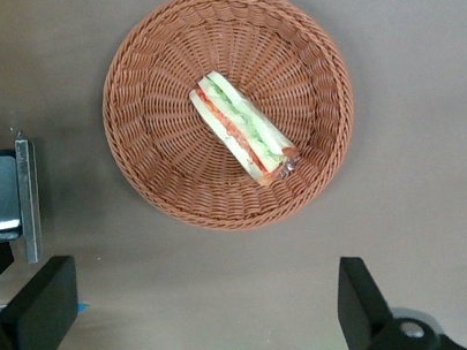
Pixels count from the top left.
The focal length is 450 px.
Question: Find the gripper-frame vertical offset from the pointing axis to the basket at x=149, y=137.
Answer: down: 1.5 in

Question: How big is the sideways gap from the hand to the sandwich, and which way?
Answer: right: 0.5 in

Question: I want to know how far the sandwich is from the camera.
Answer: 19.3 in

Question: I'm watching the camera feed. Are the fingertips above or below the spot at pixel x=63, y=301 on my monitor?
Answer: above

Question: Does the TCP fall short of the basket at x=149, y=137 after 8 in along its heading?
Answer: yes

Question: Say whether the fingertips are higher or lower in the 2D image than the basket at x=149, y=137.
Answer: lower

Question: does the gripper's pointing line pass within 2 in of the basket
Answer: no

